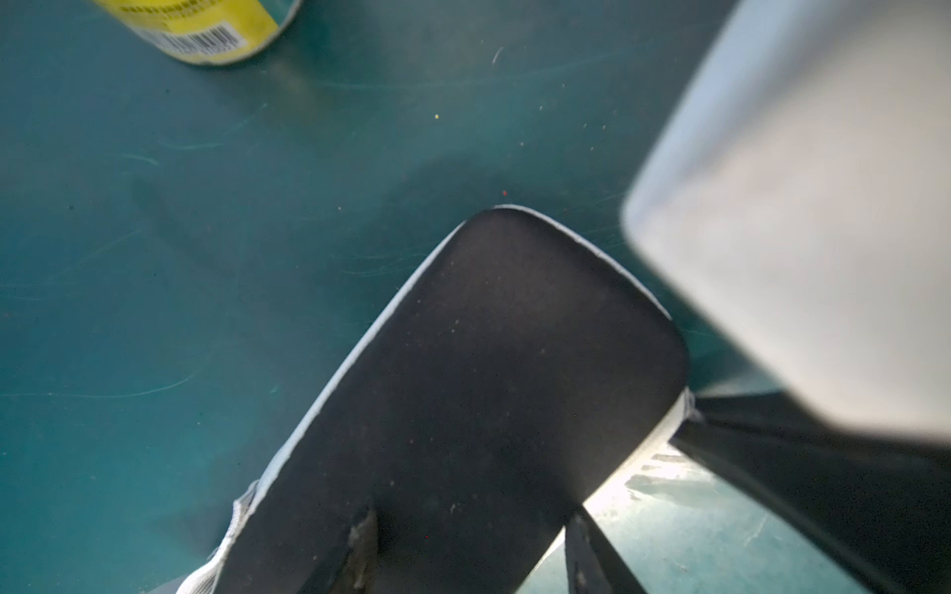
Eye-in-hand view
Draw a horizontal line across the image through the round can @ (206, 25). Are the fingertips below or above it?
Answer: In the image, the fingertips are below the round can @ (206, 25).
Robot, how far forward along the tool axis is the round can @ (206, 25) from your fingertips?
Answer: Still 51 mm.
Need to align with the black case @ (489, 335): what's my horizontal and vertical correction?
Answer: Jog 5 mm right and 41 mm up.
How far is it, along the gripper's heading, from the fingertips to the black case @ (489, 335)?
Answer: 18 mm or so.
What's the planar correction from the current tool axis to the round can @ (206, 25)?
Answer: Move 71 mm left and 113 mm up.
